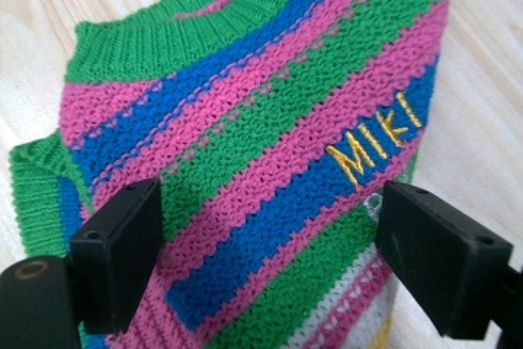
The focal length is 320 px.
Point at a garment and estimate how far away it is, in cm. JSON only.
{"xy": [253, 99], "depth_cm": 9.1}
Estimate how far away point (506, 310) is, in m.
0.059
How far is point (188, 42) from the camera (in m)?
0.101
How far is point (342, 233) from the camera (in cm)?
8.8
